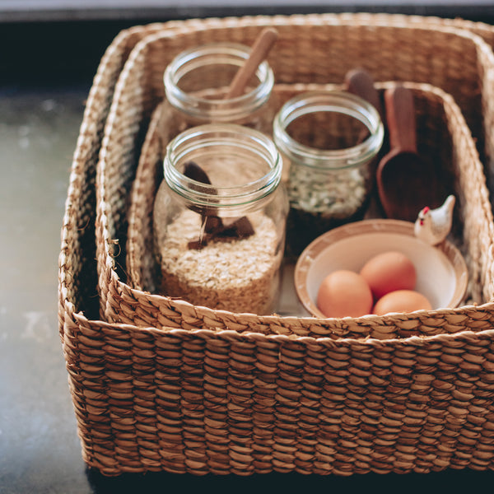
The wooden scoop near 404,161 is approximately 56 mm in width.
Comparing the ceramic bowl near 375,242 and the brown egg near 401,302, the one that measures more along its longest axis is the ceramic bowl.
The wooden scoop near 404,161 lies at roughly 1028 mm from the camera.
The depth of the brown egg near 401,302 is 910 mm.
